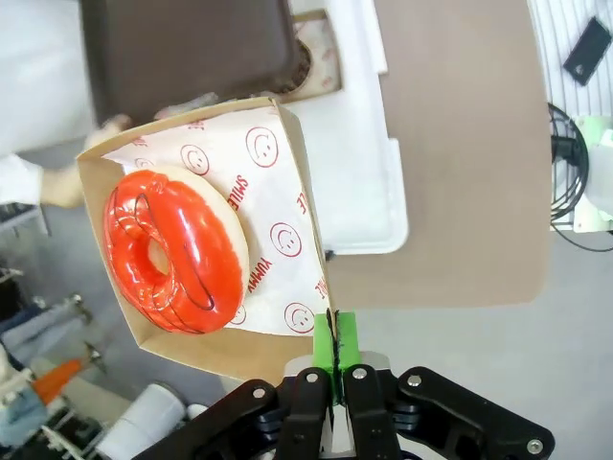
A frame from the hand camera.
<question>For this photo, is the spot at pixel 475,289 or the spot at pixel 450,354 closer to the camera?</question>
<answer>The spot at pixel 475,289.</answer>
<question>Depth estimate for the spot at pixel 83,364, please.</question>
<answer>116.8 in.</answer>
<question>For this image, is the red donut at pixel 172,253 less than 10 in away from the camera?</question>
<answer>Yes.</answer>
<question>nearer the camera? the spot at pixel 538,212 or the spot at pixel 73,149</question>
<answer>The spot at pixel 538,212.</answer>
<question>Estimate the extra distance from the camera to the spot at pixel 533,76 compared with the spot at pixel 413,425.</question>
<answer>11.9 in.</answer>
